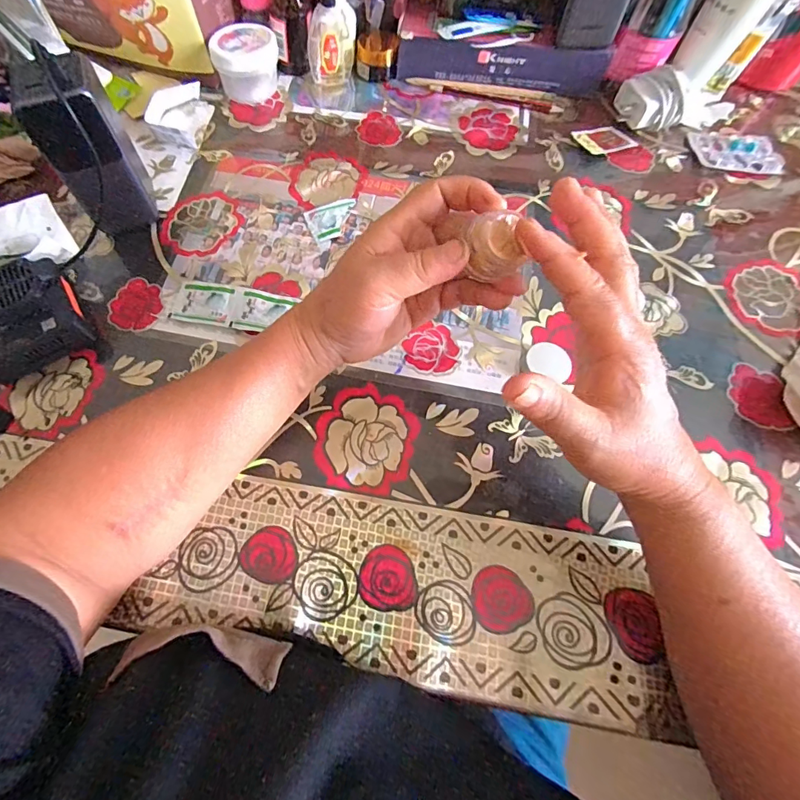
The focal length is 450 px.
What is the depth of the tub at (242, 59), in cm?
47.3
